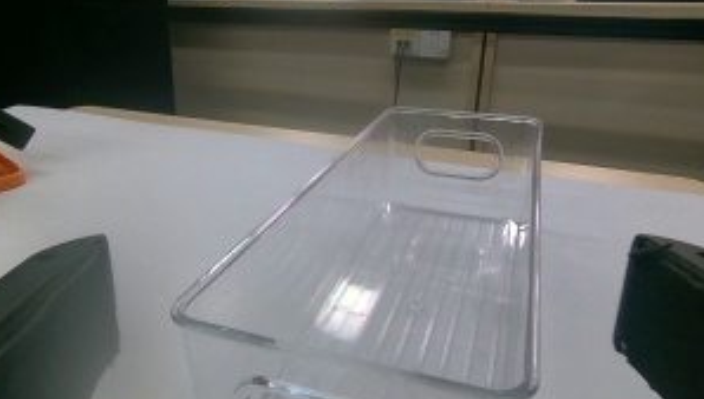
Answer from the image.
Need depth of the spot at pixel (388,152) from the camera. Report lengths in cm. Return JSON.
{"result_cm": 36.4}
Depth reading at the spot at pixel (374,102) in cm? Return JSON.
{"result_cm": 162.8}
depth of the spot at pixel (553,194)
Report lengths in cm. Return JSON.
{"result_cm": 40.9}
Where along the depth axis is the spot at pixel (551,90), counting from the camera in cm? Return JSON.
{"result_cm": 148.6}
Is the camera more than 27 centimeters away from the spot at pixel (523,367)? Return JSON.
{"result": false}
Tell me how far into the scene the spot at pixel (3,249) sits, measured from the camera. Report lengths in cm. Return JSON.
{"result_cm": 31.7}
